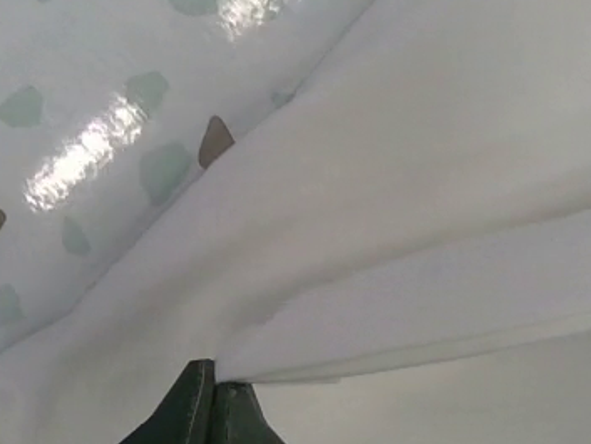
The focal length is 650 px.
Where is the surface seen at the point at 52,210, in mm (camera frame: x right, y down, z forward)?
(-68, -3, 180)

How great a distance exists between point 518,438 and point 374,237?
3.30 inches

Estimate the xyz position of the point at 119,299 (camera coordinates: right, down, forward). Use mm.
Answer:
(-48, 21, 173)

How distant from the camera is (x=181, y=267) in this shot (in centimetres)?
17.4

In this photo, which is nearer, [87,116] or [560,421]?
[87,116]

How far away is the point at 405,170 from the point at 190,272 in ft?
0.220

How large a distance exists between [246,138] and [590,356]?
0.413ft

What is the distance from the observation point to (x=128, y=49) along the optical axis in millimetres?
174

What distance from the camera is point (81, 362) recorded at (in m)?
0.176

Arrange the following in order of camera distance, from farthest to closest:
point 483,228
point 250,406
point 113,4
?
point 483,228 → point 113,4 → point 250,406

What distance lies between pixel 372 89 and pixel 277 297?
0.208 feet

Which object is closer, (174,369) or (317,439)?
(174,369)

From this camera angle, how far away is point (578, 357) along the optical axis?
205 millimetres

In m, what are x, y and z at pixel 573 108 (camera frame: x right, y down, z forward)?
(0.078, -0.032, 0.192)

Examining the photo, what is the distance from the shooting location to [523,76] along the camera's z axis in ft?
0.617

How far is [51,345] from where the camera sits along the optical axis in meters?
0.176

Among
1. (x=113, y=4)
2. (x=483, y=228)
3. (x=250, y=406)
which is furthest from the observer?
(x=483, y=228)

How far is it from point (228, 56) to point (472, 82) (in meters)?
0.068

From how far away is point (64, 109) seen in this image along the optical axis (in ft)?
0.573

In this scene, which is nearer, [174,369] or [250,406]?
[250,406]

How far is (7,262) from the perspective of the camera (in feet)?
0.593

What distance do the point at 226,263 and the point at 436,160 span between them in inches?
2.60

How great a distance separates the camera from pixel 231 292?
18.1 centimetres
